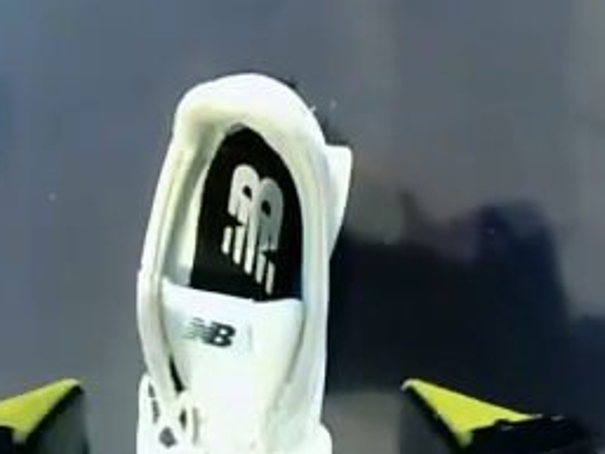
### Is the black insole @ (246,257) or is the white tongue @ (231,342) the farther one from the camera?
the black insole

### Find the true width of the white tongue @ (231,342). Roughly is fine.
0.05 m

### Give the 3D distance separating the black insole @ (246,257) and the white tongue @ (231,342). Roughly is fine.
0.07 m

